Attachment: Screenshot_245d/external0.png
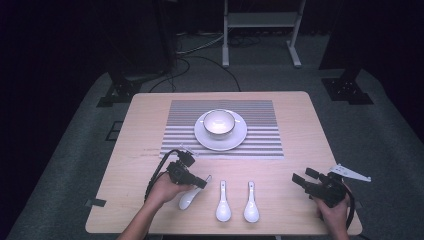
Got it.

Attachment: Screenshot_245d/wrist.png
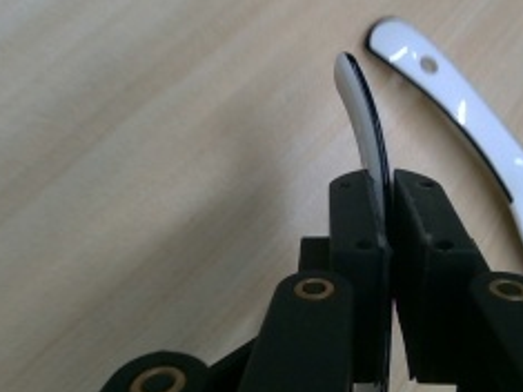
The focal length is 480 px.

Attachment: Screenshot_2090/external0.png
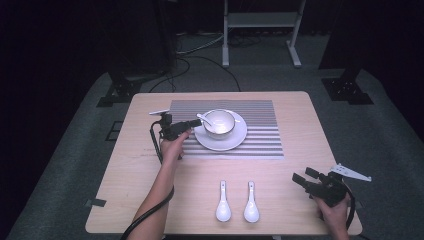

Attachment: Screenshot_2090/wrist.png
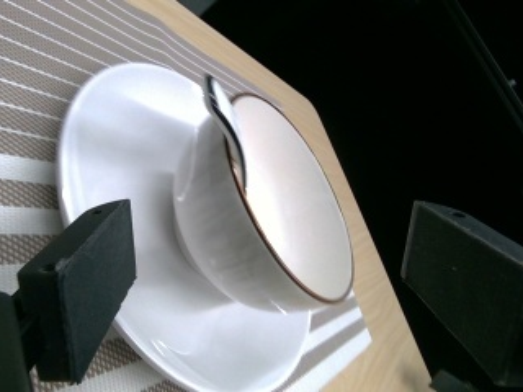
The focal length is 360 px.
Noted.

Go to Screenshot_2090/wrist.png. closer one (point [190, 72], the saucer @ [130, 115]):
saucer @ [130, 115]
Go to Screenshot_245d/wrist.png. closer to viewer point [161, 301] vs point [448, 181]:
point [161, 301]
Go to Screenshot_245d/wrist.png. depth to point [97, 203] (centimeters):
11.6
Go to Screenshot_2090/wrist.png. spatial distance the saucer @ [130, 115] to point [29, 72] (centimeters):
5.2
